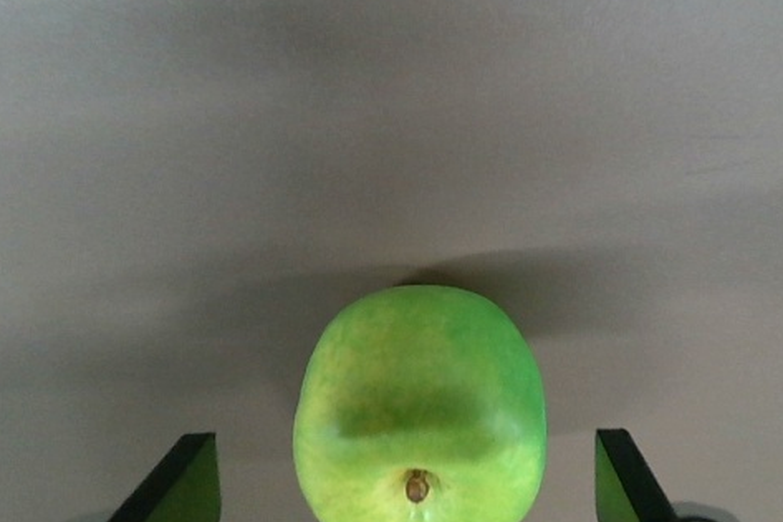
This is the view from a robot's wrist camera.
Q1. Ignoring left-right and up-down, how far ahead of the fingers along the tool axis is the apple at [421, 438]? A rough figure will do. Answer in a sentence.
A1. Counting only the direction the gripper points, the apple at [421, 438] is ahead of the jaw tips by 1 centimeter.

